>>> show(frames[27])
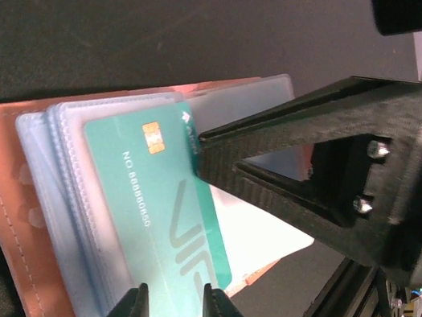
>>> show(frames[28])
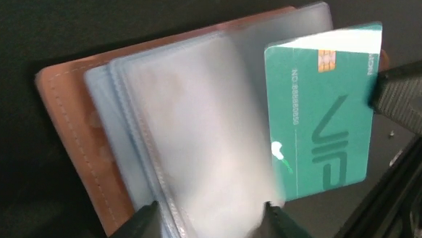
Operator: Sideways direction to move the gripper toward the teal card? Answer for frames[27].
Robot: left
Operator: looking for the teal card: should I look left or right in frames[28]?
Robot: right
